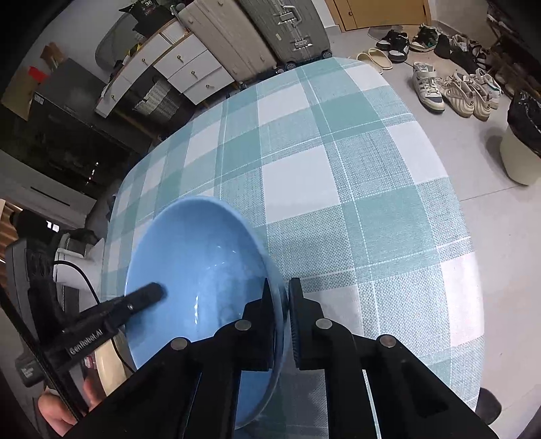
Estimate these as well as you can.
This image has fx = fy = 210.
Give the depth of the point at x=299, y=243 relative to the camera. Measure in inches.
7.5 inches
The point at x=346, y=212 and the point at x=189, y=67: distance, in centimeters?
139.7 centimeters
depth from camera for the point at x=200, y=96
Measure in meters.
1.139 meters
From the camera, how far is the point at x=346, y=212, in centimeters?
17.9 centimeters
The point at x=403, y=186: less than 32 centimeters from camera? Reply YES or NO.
YES
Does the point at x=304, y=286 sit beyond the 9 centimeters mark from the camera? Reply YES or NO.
YES
